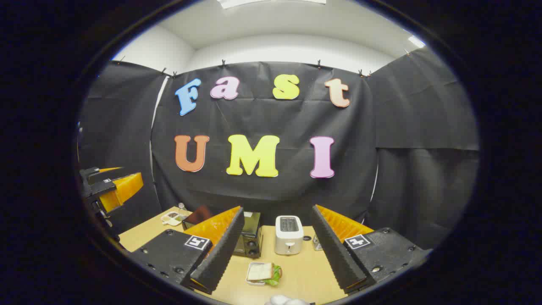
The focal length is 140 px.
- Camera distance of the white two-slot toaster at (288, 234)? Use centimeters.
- It's roughly 48.6 centimeters from the lens.
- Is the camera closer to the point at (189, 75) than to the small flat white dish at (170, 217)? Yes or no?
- no
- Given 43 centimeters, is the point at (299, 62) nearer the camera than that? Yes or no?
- no
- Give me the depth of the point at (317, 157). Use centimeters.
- 85.8 centimeters or so.
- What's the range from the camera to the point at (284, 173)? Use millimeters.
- Close to 877 millimeters.
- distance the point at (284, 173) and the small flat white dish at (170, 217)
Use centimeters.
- 88.9 centimeters
